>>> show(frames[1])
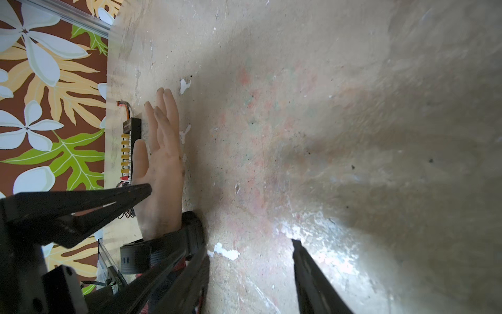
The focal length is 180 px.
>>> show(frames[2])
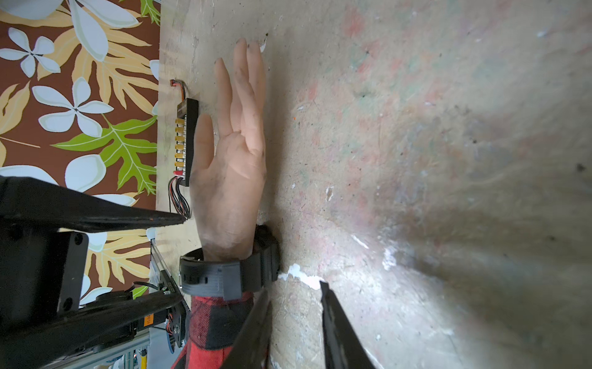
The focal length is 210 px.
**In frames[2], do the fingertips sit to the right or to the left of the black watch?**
right

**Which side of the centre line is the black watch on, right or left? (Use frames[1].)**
left

